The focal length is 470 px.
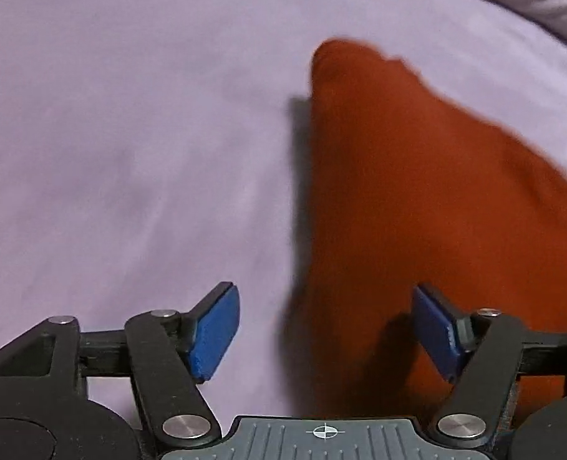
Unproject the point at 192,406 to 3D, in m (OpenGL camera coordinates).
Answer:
(-0.015, -0.029, -0.072)

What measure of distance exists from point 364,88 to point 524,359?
21.0cm

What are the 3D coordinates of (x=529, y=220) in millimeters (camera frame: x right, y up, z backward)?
(154, 3, -265)

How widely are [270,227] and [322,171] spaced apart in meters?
0.04

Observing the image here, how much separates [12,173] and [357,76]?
209mm

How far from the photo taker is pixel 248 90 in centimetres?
32.3

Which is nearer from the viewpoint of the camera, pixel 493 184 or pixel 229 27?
pixel 493 184

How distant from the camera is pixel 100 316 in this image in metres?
0.19

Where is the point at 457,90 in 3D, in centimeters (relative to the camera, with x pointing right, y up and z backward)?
(17.9, 14.3, -44.2)

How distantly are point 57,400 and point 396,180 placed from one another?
0.19 metres

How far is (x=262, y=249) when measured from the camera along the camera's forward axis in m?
0.24

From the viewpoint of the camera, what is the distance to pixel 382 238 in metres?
0.20

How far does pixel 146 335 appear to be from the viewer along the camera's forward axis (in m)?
0.10

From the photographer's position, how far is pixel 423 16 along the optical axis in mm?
541

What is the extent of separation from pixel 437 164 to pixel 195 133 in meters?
0.15

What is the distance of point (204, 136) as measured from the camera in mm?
281

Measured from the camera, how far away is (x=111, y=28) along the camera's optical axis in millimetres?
314

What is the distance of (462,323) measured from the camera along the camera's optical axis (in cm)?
10.7

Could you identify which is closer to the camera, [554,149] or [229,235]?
[229,235]

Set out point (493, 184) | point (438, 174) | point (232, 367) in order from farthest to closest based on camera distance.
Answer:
point (493, 184) > point (438, 174) > point (232, 367)

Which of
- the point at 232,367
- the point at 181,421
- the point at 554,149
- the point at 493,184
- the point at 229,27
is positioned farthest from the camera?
the point at 554,149

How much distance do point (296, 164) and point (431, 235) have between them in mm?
118

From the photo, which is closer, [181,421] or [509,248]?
[181,421]
